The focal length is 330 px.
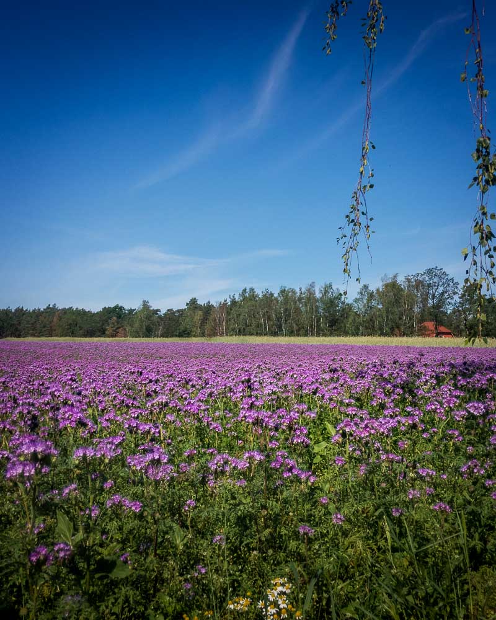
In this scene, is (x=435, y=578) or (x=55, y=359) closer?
(x=435, y=578)

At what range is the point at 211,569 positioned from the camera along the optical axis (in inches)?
101

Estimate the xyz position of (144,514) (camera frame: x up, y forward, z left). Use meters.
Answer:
(-2.09, 3.41, 1.06)

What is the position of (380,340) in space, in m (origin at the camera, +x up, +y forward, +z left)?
(-3.77, 40.97, -16.32)

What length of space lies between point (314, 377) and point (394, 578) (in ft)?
20.7

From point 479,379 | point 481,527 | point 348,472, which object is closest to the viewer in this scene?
point 481,527

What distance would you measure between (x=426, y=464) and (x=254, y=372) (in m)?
6.17

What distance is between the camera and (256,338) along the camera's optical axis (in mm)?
54812

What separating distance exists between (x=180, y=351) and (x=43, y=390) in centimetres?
1630

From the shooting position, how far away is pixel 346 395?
7430 millimetres

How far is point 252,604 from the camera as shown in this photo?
2.29 meters

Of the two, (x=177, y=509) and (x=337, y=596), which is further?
(x=177, y=509)

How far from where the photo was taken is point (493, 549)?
2688 millimetres

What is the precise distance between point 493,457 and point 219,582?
13.5 feet

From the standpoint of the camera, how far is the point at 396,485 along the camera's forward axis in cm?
392

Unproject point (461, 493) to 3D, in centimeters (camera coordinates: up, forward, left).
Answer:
(-198, 359, -230)

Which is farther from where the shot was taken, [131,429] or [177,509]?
[131,429]

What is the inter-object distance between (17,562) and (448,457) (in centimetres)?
499

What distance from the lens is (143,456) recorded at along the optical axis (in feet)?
12.3

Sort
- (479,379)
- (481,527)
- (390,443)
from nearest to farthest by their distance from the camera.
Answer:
(481,527) → (390,443) → (479,379)

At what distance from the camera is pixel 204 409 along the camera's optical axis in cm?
679

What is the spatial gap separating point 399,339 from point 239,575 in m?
42.7

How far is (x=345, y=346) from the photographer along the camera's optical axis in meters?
27.7
